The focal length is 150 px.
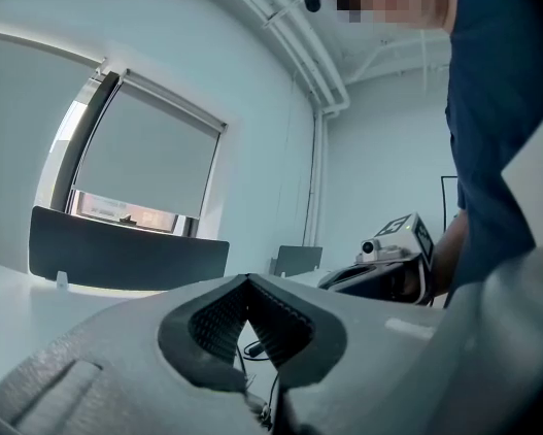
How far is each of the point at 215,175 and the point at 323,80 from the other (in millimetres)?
1661

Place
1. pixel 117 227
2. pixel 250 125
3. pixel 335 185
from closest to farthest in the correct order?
pixel 117 227 → pixel 250 125 → pixel 335 185

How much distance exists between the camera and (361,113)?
1679 millimetres

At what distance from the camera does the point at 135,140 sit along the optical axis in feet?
1.80

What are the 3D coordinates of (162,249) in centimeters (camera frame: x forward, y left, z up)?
(52.1, 42.1, -13.8)

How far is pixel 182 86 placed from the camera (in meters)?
0.61

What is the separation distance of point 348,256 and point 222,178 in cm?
149.7

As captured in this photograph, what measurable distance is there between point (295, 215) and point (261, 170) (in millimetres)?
596

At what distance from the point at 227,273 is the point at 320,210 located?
125.6 centimetres

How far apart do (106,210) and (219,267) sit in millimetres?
857

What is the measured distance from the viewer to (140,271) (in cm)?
45.8

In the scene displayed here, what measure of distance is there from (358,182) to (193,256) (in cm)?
177.4

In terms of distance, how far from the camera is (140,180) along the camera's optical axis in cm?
60.6

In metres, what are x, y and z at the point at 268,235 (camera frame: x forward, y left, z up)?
(1.162, 0.022, -0.135)

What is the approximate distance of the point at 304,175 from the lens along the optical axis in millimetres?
1588

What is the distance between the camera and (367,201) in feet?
5.20

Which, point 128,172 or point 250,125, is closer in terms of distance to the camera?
point 128,172

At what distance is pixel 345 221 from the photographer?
1686 millimetres

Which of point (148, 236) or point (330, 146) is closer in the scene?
point (148, 236)

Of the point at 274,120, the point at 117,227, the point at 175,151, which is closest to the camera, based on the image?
the point at 117,227

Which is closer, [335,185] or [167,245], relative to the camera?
[167,245]

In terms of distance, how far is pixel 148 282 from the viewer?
483 mm

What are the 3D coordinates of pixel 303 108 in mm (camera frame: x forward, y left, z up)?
(1571, -408, 1262)
